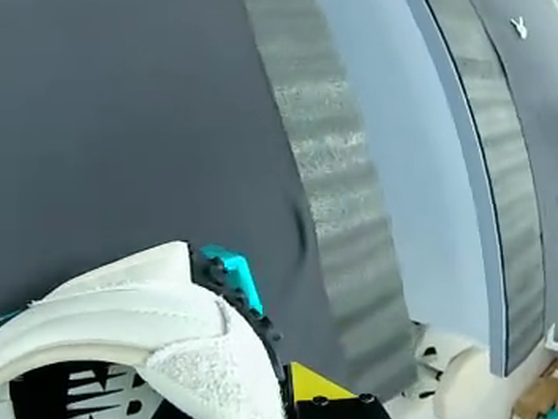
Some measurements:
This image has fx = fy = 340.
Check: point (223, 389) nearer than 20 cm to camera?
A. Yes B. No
A.
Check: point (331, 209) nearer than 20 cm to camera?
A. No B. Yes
A.
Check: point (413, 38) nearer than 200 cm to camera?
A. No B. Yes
B.
